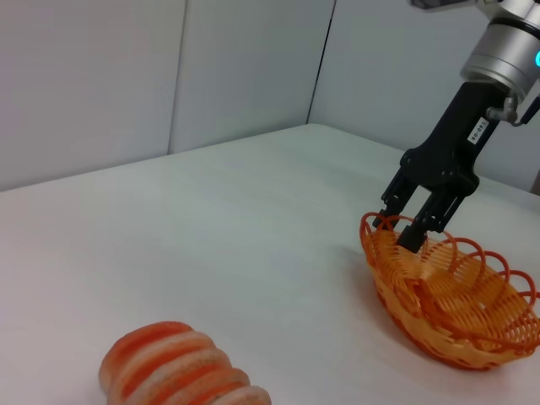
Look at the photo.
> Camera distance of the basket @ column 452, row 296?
40.3 cm
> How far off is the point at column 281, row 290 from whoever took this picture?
39.6 cm
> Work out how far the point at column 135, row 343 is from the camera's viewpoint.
25.3 cm
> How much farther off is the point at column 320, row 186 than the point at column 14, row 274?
27.5 cm
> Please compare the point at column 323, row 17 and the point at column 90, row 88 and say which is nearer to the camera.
the point at column 90, row 88
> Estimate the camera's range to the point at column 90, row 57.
47.3 cm
